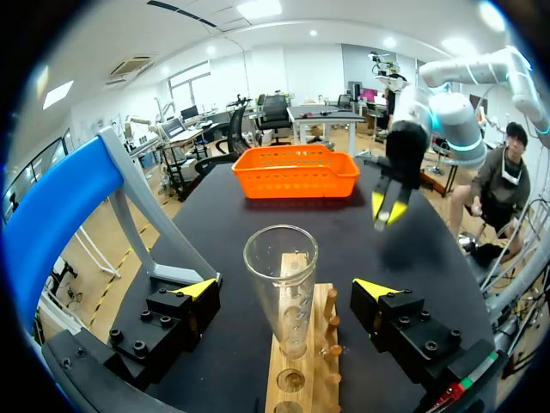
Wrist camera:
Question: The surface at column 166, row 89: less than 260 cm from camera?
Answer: no

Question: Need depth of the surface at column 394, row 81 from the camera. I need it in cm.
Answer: It's 136.0 cm away.

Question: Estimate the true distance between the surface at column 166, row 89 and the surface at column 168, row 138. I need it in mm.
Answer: About 5159 mm.

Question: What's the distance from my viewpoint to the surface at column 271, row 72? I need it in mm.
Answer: The depth is 3762 mm.

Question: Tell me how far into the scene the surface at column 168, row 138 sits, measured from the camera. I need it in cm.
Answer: I'd estimate 153.8 cm.

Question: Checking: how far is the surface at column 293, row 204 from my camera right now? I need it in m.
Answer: I'd estimate 0.423 m.

